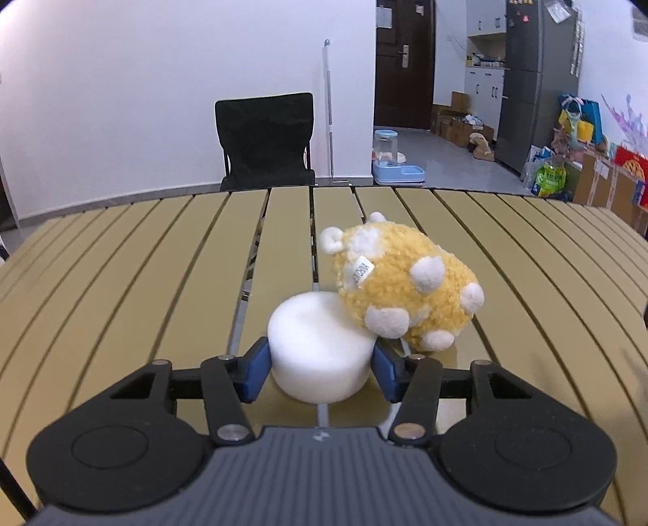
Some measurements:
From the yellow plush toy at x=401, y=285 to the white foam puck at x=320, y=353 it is 0.047 m.
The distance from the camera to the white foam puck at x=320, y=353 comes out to 0.126 m.
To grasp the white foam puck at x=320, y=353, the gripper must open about 0.048 m.
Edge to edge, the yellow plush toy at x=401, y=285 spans 0.053 m.
